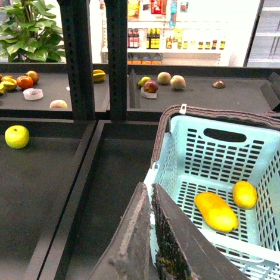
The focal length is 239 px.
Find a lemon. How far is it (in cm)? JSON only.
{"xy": [244, 194], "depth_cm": 60.5}
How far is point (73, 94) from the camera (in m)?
0.865
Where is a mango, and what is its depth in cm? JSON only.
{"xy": [215, 211], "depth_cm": 54.0}
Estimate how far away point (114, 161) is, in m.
0.802
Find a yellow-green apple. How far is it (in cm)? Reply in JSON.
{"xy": [18, 136], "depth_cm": 83.9}
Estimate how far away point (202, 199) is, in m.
0.579
